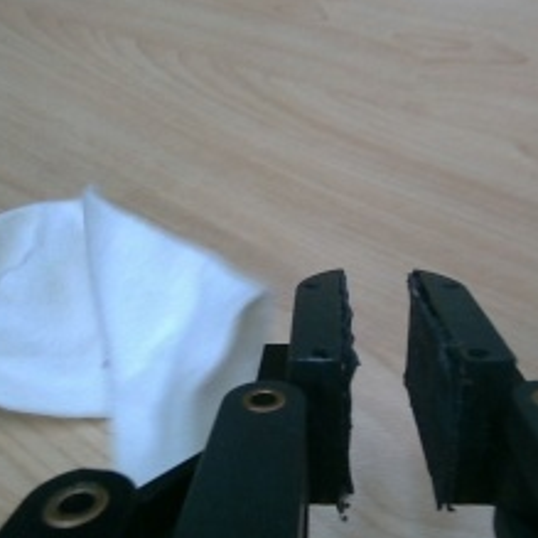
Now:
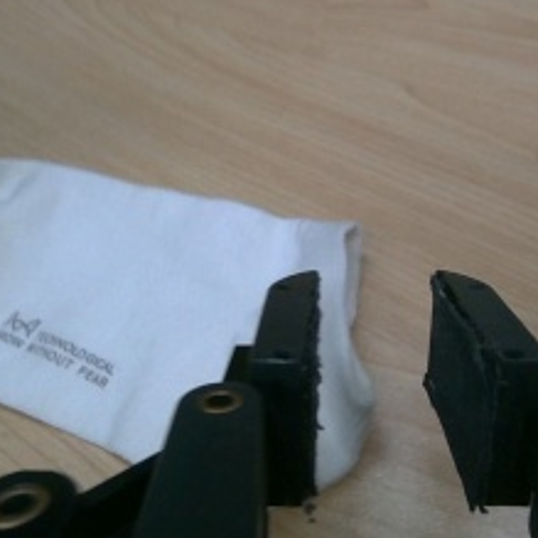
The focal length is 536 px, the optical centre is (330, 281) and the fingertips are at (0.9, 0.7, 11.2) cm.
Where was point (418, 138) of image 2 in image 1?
out of view
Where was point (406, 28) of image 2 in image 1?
[507, 83]
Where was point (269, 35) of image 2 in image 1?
[364, 91]
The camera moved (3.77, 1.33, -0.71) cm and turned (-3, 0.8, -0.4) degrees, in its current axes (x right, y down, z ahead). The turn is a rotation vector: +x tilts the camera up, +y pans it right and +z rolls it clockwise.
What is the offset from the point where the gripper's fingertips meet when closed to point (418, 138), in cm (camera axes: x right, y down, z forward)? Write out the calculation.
Same point in image 1: out of view, so can't triangulate
Estimated depth ≈ 18.2 cm
Right of the camera = (x - centre x) × depth / focal length = (418 - 330) × 18.2 / 536 = 3.0 cm
Down from the camera = (y - centre y) × depth / focal length = (138 - 281) × 18.2 / 536 = -4.9 cm
From the fingertips = (right, down, depth) - fingertips = (3.0, -4.9, 18.2) - (0.9, 0.7, 11.2) = (2.1, -5.6, 7.0) cm
Between the fingers? no
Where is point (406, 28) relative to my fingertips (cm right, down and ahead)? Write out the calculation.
Same point in image 1: (507, 83)
Lens distortion: small
With the camera's turn undone = (507, 83) rotated by (3, -0.8, 0.4) degrees = (504, 53)
Parallax in x = 504 - 406 = 98 px
Pixels from centre = 504 - 330 = 174 px
Depth = (focal length × move right - pixels from centre × move ahead) / parallax = (536 × 3.77 - 174 × (-0.71)) / 98 = (2020.72 - (-123.54)) / 98 = 2144.26 / 98 = 21.9 cm
Right of the camera = (x - centre x) × depth / focal length = (406 - 330) × 21.9 / 536 = 3.1 cm
Down from the camera = (y - centre y) × depth / focal length = (28 - 281) × 21.9 / 536 = -10.3 cm
From the fingertips = (right, down, depth) - fingertips = (3.1, -10.3, 21.9) - (0.9, 0.7, 11.2) = (2.2, -11.0, 10.7) cm
Between the fingers? no
